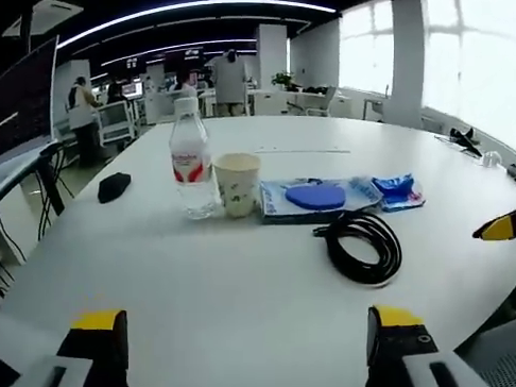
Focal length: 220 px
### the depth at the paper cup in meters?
It's 0.31 m away.

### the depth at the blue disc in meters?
It's 0.35 m away.

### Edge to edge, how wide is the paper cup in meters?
0.05 m wide.

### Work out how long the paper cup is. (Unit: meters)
Approximately 0.10 m.

